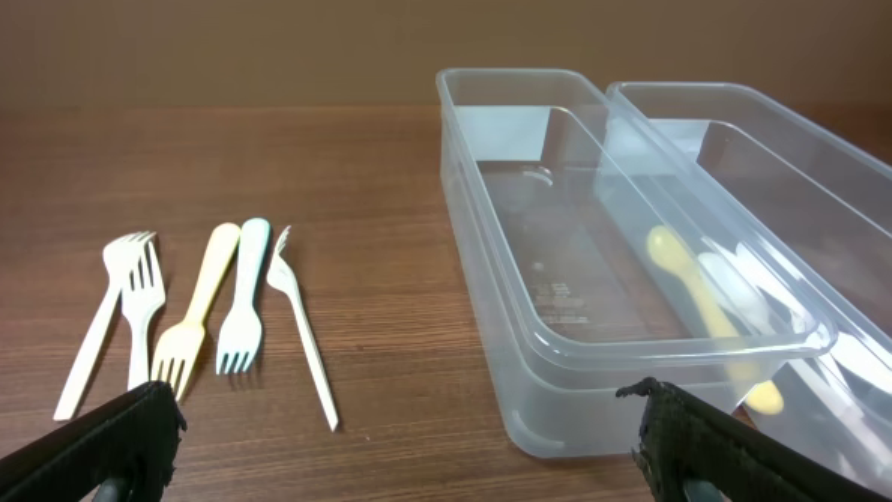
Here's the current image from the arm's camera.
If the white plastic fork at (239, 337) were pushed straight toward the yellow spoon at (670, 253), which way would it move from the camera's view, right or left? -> Right.
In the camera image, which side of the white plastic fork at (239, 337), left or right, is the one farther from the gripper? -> Left.
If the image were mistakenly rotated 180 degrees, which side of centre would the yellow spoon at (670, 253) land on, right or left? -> Left.
